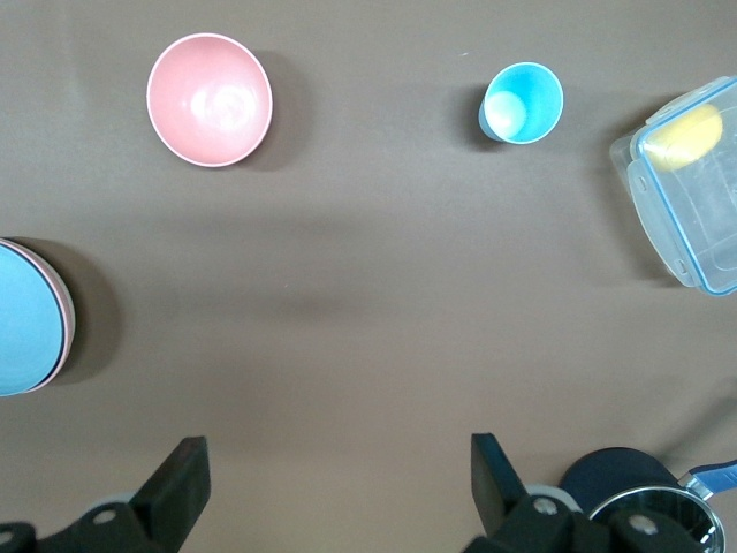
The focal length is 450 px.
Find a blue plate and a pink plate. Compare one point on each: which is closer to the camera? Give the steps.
Blue plate: pixel (31, 323), depth: about 56.7 cm
Pink plate: pixel (209, 95), depth: about 50.6 cm
Depths: 50.6 < 56.7
Answer: pink plate
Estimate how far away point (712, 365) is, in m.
0.565
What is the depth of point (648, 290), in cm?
54.8
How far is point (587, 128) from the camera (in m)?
0.512
